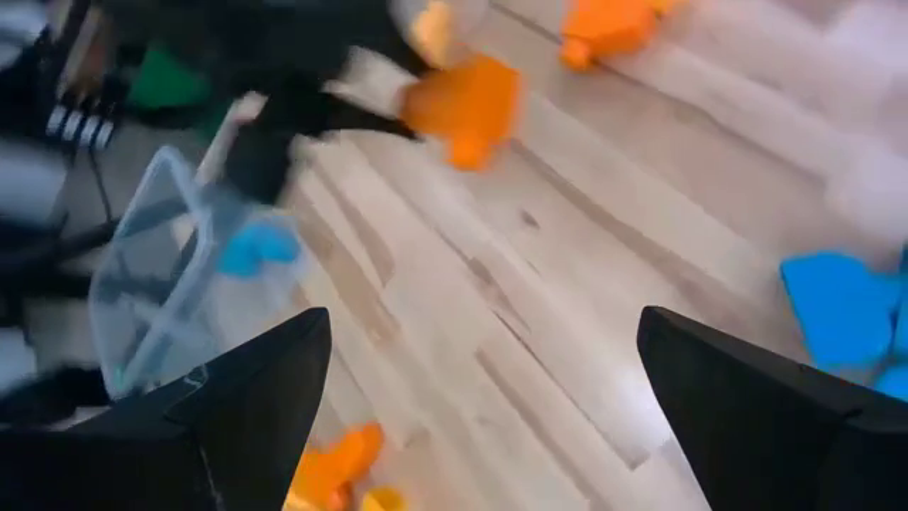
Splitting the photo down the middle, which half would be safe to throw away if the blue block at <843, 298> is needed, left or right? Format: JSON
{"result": "left"}
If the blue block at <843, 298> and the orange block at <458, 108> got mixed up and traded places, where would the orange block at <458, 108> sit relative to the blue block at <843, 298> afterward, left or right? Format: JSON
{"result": "right"}
